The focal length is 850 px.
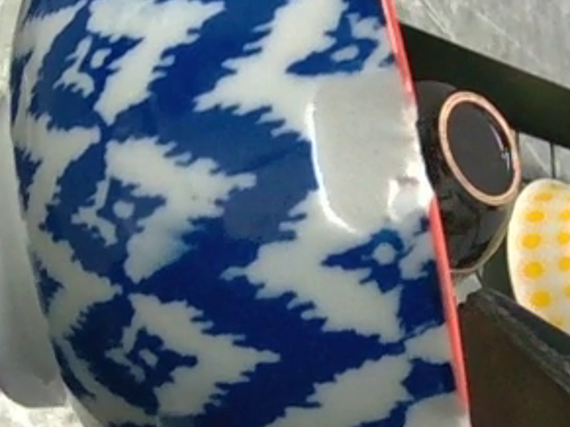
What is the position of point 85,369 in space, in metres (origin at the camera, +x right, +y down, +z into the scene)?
(-0.022, 0.017, 0.092)

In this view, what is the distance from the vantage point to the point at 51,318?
0.09 metres

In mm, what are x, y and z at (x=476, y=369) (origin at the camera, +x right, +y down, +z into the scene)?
(31, 25, 138)

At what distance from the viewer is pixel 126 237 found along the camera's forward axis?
3.20 inches

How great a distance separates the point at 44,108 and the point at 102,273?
0.062ft

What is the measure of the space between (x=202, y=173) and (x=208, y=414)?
24mm

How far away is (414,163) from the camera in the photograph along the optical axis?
0.239 ft

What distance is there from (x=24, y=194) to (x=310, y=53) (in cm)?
3.7

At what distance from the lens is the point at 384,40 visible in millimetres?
73

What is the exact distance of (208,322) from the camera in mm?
80

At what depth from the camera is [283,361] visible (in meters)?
0.08

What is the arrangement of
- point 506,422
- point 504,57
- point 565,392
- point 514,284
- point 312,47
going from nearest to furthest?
point 312,47 < point 565,392 < point 506,422 < point 514,284 < point 504,57

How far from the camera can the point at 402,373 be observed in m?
0.08

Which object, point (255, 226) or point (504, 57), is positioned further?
point (504, 57)

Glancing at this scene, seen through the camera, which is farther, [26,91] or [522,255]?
[522,255]

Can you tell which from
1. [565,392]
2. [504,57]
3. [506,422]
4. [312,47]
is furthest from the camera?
[504,57]

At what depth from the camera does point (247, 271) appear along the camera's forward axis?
0.08m

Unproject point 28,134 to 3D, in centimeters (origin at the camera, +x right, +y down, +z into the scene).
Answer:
(-2.8, -0.9, 9.1)

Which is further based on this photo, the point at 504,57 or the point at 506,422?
the point at 504,57

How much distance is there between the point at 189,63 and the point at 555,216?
1.382ft

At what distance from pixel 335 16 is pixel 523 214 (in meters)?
0.42

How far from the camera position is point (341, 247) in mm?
75
